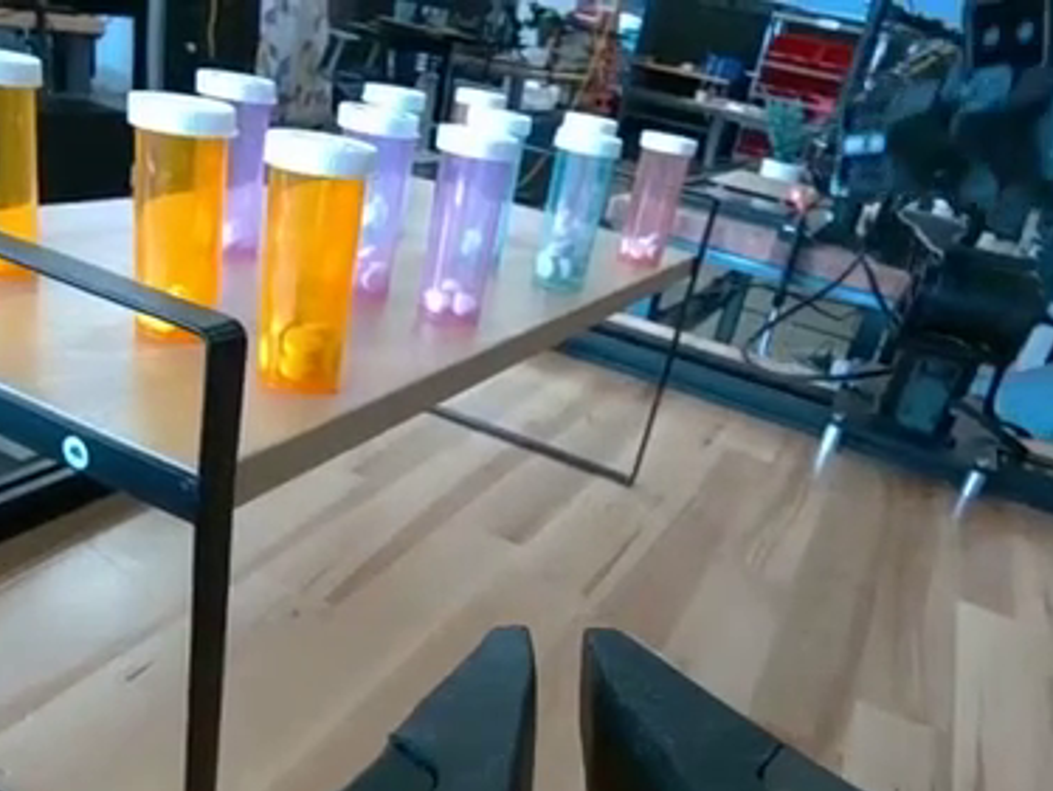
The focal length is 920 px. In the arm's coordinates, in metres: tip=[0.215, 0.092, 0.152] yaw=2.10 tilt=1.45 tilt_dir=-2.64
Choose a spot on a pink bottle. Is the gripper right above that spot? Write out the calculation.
Pink bottle: at (477, 153)
Where the gripper would land: below the picture
Offset right in the picture ≈ -0.019 m
Offset up in the picture ≈ 0.217 m
Picture right, in the arm's axes = (cos(yaw), sin(yaw)) = (cos(2.10), sin(2.10)) = (-0.505, 0.863)
Picture up, in the arm's axes = (-sin(yaw), cos(yaw)) = (-0.863, -0.505)
Move = offset right × picture right + offset up × picture up = -0.019 × (-0.505, 0.863) + 0.217 × (-0.863, -0.505) = (-0.178, -0.126) m
Goal = tip + move = (0.215, 0.092) + (-0.178, -0.126) = (0.037, -0.034) m
Distance to move = √((-0.178)² + (-0.126)²) = 0.218 m
Lined up (within 0.02 m)? 0.218 ≥ 0.02, so no
